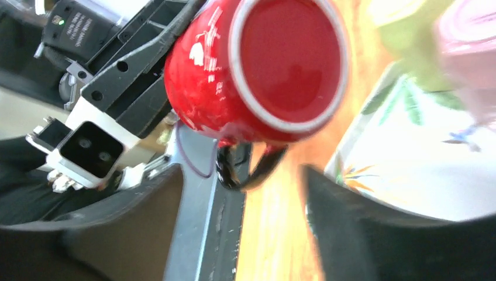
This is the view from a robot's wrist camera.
What's the spacing between the jaw tips and the leaf-printed tray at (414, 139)? In centimetres, please. Leave out the unit. Answer: 22.8
how much further does the gripper need to advance to be level with the red mug
In centimetres, please. Leave out the unit. Answer: 1.1
What's the left-right separation from the fingertips to the red mug? In centimetres, please. Answer: 1.0 to the right
